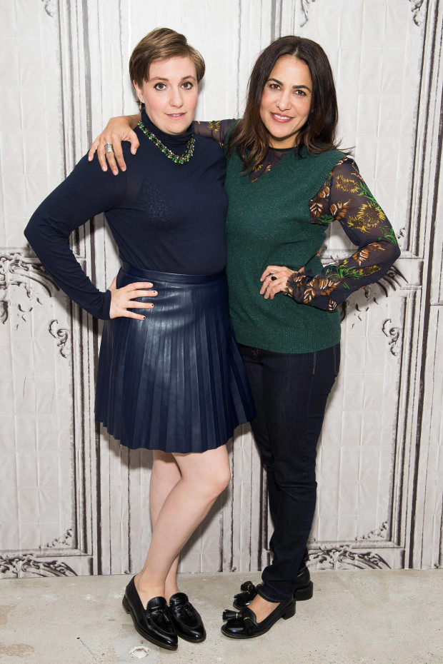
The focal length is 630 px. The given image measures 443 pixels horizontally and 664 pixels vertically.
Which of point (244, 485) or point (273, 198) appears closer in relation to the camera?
point (273, 198)

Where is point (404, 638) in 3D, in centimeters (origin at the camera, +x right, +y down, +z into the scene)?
(61, 102, 210)

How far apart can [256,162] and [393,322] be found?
32.4 inches

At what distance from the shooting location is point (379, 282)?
2.29m

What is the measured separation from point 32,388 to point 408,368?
54.7 inches

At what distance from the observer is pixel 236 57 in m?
2.09

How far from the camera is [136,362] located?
72.9 inches

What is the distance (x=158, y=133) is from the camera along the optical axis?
1798mm

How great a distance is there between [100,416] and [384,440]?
1.10 metres

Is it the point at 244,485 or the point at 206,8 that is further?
the point at 244,485

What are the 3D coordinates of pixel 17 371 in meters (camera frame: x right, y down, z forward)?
(-0.73, 0.14, 2.27)

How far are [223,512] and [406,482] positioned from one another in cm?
72

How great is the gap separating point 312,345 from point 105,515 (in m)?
1.08

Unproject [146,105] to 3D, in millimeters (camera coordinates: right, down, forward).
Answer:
(-214, -651, 1812)

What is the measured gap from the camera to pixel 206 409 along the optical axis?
1.88 m

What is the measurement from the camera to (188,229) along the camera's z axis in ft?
5.92

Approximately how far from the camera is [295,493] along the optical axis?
2.06 m

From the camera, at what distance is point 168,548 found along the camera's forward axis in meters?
2.03

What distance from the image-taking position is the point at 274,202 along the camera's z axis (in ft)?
6.05

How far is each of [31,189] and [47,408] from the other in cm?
78

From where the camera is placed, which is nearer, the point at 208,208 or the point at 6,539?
the point at 208,208
